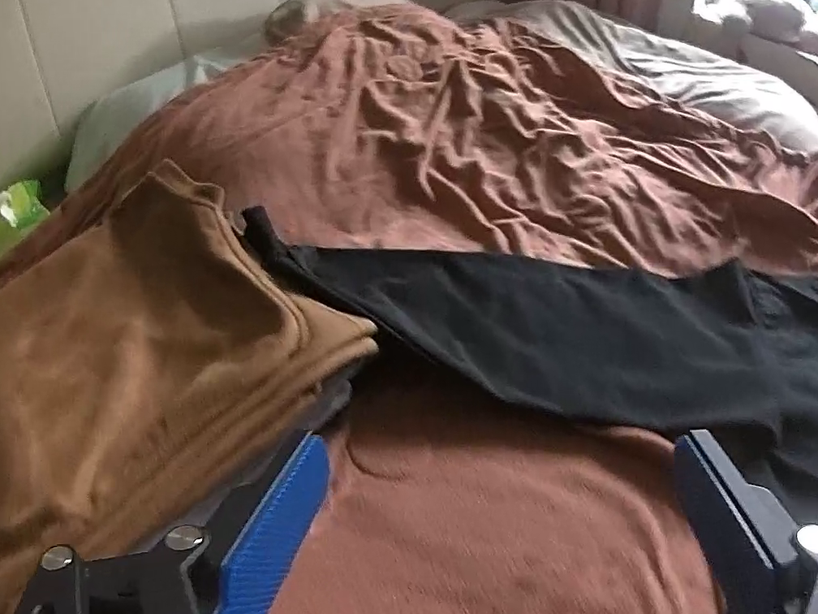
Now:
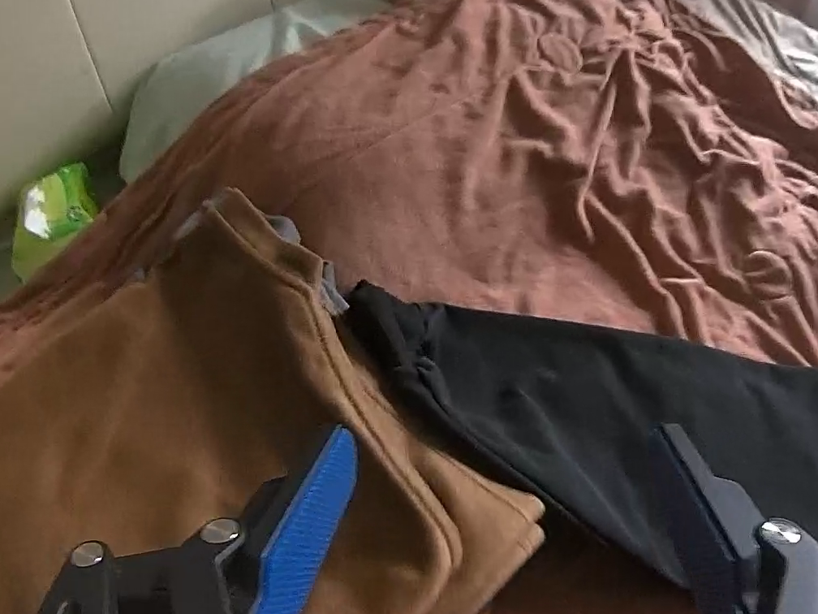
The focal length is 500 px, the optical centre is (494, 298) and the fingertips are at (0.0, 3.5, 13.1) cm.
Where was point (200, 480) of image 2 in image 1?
[135, 325]
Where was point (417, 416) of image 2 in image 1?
[286, 276]
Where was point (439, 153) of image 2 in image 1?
[309, 142]
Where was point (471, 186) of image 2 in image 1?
[333, 163]
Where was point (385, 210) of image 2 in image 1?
[270, 179]
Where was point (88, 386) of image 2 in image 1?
[52, 294]
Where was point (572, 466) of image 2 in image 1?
[417, 330]
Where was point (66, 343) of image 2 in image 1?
[33, 273]
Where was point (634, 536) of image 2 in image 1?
[460, 363]
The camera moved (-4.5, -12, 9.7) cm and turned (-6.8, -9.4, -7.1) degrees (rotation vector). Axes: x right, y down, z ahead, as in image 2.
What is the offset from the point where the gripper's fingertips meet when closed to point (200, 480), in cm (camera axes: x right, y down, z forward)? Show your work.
Same point in image 1: (135, 325)
Lens distortion: too large to triangulate
Depth by eye ≈ 18.4 cm
Right of the camera ≈ -13.1 cm
Down from the camera ≈ 8.1 cm
From the fingertips = (right, down, depth) - fingertips = (-13.1, 8.1, 18.4) - (0.0, 3.5, 13.1) = (-13.1, 4.6, 5.3) cm
Between the fingers? no
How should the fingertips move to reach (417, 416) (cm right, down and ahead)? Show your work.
Same point in image 1: (286, 276)
Lens distortion: small
With the camera's turn undone = (286, 276) rotated by (6.8, 9.4, 7.1) degrees = (382, 199)
Disparity in y = 199 - 416 = -217 px
Pixels from centre = 199 - 298 = -99 px
Depth = (focal length * move down - pixels from centre * move ahead) / disparity = (500 * (-12) - (-99) * 9.7) / (-217) = (-6000 - (-960.3)) / (-217) = -5039.7 / (-217) = 23.2 cm
Right of the camera ≈ -3.7 cm
Down from the camera ≈ 5.6 cm
From the fingertips = (right, down, depth) - fingertips = (-3.7, 5.6, 23.2) - (0.0, 3.5, 13.1) = (-3.7, 2.1, 10.1) cm
Between the fingers? no
